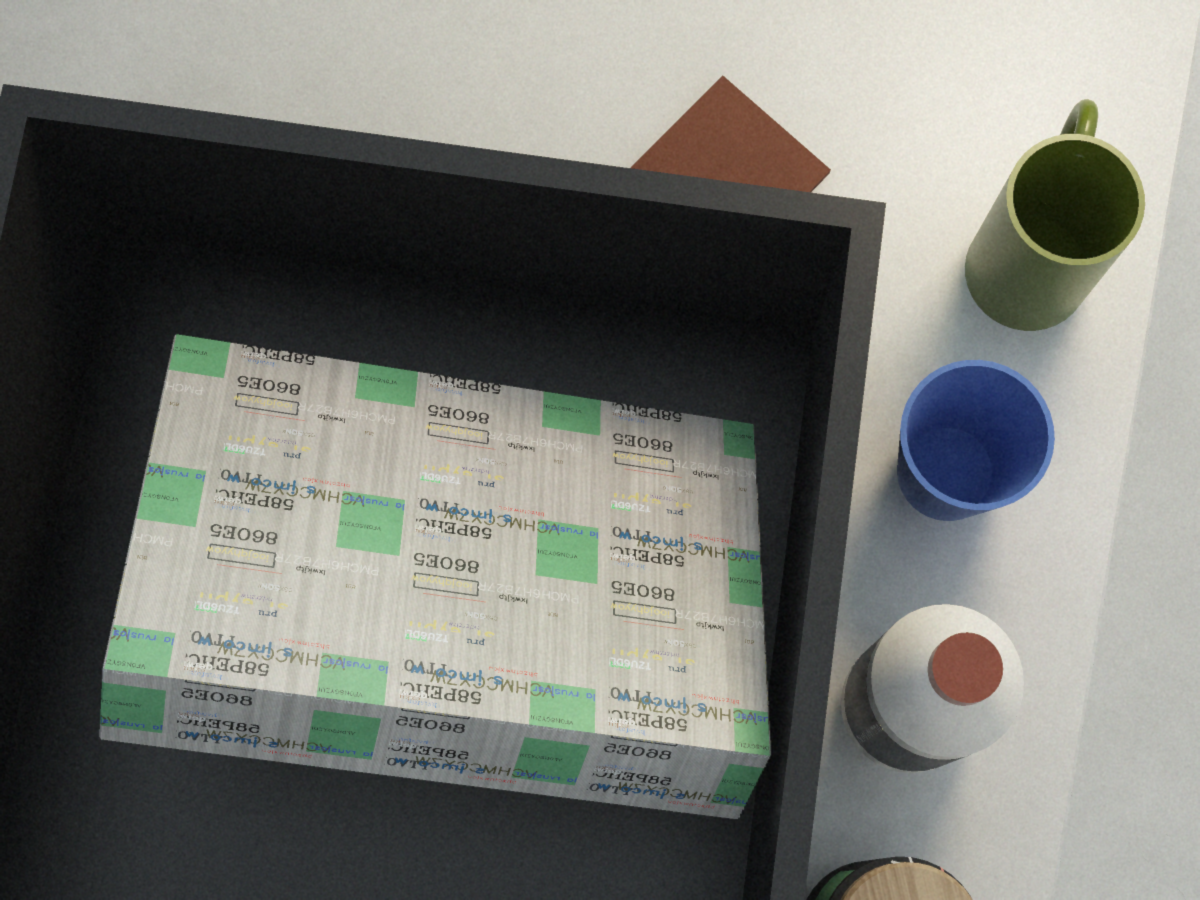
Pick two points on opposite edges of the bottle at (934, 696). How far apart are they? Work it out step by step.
Actual size ≈ 6.7 cm
Edges: (901, 618), (960, 758)
Apparent size = √((960 − 901)² + (758 − 618)²) = 152 px
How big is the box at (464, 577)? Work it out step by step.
Actual size ≈ 28.4 cm
Edges: (131, 536), (763, 615)
Apparent size = √((763 − 131)² + (615 − 536)²) = 637 px
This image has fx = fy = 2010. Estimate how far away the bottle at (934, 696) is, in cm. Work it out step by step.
Distance = focal length × actual size ÷ apparent size = 2010 × 6.7 ÷ 152 = 88.6 cm
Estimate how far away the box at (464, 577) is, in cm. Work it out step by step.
Distance = focal length × actual size ÷ apparent size = 2010 × 28.4 ÷ 637 = 89.6 cm
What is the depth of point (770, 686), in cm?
100.3
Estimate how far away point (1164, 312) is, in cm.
172.3
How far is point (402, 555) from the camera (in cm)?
89.8
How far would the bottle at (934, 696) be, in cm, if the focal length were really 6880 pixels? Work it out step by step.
Distance = focal length × actual size ÷ apparent size = 6880 × 6.7 ÷ 152 = 303.3 cm
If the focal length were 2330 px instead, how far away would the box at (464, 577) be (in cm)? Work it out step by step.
Distance = focal length × actual size ÷ apparent size = 2330 × 28.4 ÷ 637 = 103.9 cm
